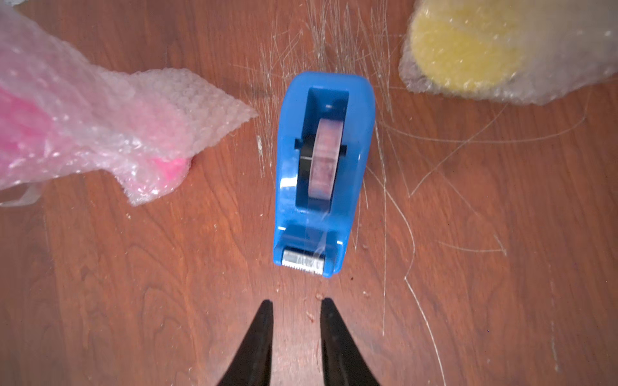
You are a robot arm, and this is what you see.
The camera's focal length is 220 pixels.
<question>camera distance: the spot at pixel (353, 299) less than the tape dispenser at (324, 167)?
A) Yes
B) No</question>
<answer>B</answer>
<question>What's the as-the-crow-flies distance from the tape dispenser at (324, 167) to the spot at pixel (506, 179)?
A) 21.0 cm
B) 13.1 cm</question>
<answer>B</answer>
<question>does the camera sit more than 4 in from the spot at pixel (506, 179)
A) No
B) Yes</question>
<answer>B</answer>
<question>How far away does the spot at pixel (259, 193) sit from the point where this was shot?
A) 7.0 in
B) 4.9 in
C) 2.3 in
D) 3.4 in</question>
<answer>A</answer>
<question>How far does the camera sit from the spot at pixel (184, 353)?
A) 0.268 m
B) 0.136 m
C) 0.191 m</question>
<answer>C</answer>
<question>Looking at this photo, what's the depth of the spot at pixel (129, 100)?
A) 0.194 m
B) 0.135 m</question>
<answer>B</answer>
